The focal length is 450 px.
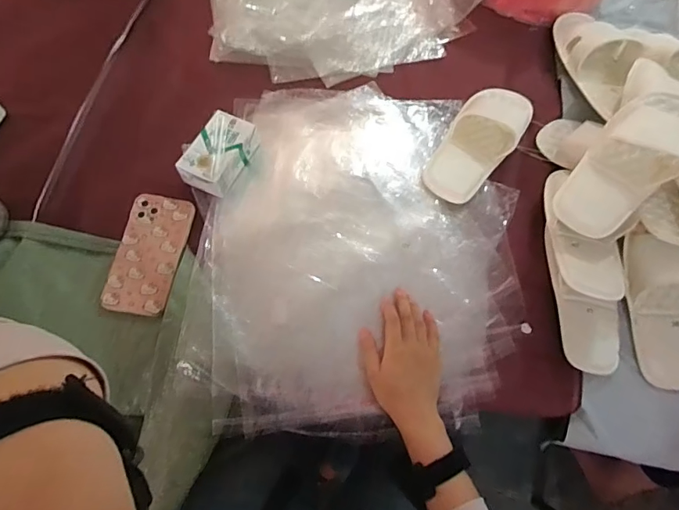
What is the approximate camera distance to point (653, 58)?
0.688m

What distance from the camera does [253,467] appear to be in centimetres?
56.6

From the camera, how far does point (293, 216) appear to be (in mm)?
596

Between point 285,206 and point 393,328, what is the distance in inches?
8.36

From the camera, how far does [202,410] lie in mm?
505

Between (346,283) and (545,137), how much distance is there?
39.4 cm

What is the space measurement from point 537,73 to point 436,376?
534 millimetres

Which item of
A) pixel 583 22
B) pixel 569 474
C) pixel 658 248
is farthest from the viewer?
pixel 569 474

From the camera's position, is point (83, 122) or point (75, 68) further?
point (75, 68)

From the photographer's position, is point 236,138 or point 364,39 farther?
point 364,39

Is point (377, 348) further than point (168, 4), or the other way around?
point (168, 4)

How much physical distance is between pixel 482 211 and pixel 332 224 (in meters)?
0.213

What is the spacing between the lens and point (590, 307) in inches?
22.62

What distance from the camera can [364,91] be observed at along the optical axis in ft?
2.285

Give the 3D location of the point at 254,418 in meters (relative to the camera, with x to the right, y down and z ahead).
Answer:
(-0.096, 0.185, 0.508)

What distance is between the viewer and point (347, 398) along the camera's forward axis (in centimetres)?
53.6

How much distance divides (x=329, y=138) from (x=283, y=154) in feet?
0.232

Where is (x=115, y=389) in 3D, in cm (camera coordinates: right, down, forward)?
(-26.3, 15.7, 52.9)

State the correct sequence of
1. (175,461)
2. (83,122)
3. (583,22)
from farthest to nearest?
(583,22) > (83,122) > (175,461)

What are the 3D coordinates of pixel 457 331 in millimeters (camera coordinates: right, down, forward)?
(149, 96, 570)

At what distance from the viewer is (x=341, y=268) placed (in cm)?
57.9

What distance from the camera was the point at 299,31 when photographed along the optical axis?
715 millimetres

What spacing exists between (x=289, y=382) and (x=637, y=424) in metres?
0.422
